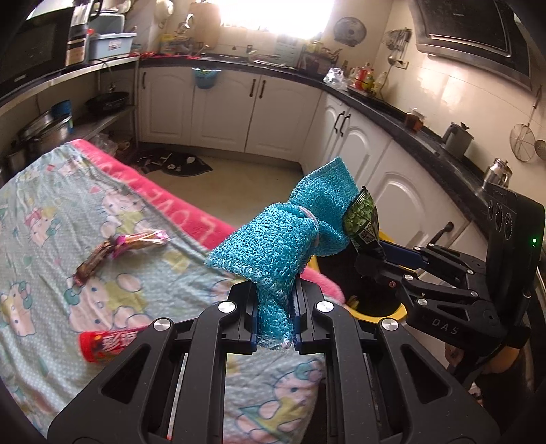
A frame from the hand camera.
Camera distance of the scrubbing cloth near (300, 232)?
approximately 10.9 centimetres
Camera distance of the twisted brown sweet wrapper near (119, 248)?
approximately 21.7 centimetres
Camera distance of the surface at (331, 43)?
approximately 131.3 centimetres
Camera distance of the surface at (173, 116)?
approximately 123.4 centimetres
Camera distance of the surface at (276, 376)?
approximately 17.7 centimetres
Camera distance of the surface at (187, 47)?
approximately 117.6 centimetres
